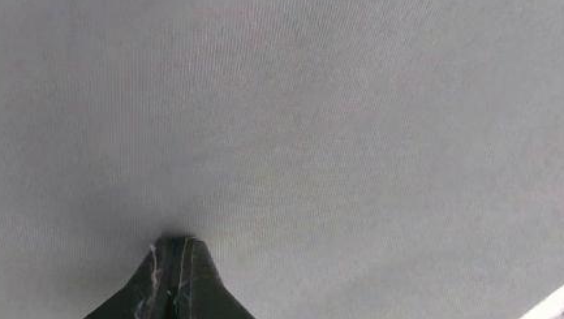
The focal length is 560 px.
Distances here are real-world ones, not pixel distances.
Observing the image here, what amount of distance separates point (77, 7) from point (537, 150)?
12.2 cm

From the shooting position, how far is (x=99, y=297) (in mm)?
147

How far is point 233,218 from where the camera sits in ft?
0.473

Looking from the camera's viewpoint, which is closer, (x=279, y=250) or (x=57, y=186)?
(x=57, y=186)

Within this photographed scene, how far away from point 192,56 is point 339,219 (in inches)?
2.42

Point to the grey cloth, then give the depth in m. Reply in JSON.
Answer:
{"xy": [172, 31], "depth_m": 0.116}

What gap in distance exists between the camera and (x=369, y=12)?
125 millimetres

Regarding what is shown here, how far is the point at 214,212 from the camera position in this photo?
14.1 centimetres

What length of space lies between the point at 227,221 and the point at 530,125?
8.2cm

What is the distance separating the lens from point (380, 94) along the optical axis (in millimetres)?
137

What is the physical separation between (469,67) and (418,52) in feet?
0.047

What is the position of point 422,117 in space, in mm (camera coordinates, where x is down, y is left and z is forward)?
(-10, -34, 144)

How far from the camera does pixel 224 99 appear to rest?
12.6cm

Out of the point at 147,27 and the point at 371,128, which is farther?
the point at 371,128

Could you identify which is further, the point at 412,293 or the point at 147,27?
the point at 412,293

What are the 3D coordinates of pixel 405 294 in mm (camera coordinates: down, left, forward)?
(41, -37, 177)

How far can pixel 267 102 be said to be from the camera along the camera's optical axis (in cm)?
13.0

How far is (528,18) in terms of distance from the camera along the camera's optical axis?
0.136 meters
